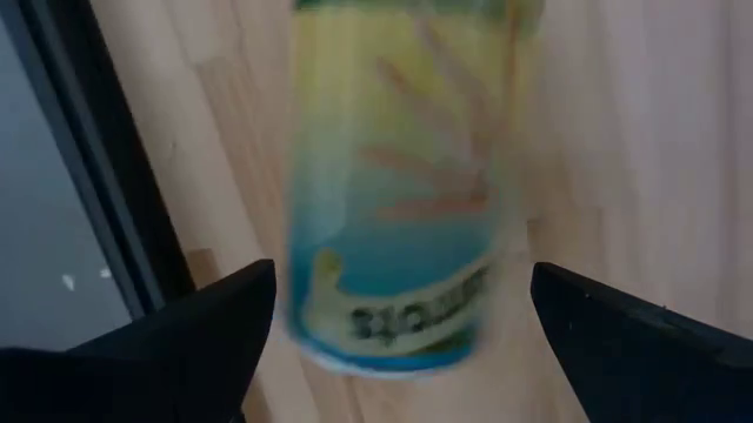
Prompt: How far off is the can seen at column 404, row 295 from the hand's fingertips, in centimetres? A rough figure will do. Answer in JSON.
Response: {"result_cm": 2}

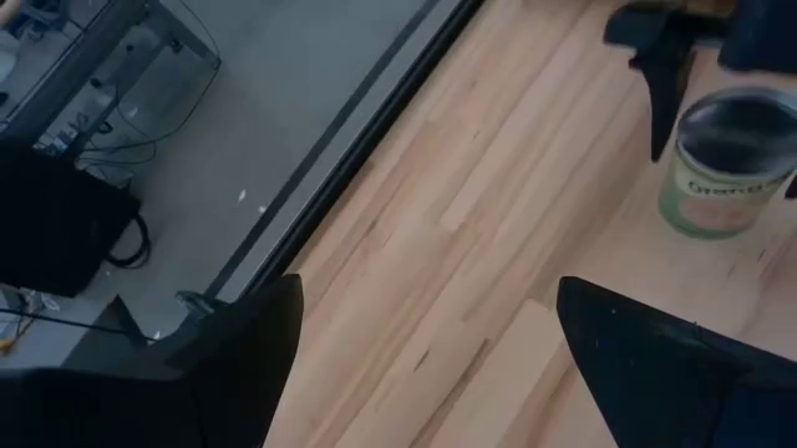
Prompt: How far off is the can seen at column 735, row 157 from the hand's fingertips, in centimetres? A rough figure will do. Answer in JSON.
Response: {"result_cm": 24}

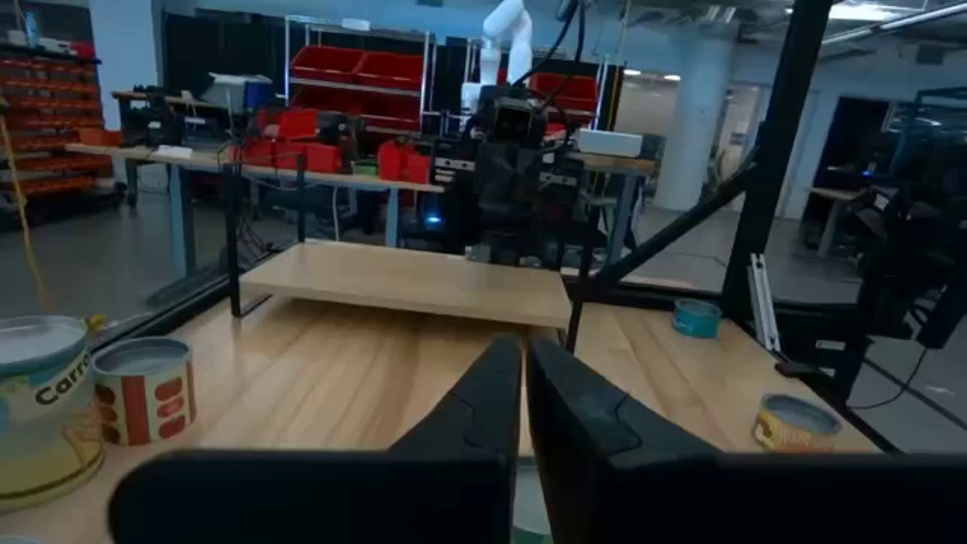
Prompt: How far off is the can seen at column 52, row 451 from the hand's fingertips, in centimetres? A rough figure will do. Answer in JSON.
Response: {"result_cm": 35}

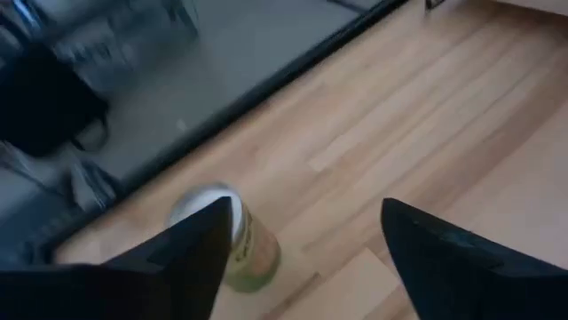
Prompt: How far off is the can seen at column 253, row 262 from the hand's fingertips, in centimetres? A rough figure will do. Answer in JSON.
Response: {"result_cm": 15}

